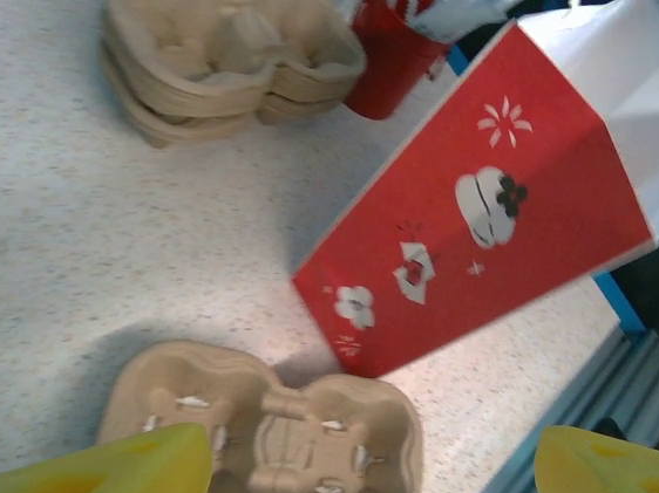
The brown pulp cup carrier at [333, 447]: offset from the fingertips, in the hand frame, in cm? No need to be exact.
3 left; 20 down; 18 forward
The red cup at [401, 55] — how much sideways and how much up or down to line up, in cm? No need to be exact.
3 right; 7 up
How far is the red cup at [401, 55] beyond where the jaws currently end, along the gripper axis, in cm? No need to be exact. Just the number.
43
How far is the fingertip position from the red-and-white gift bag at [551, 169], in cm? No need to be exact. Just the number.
16
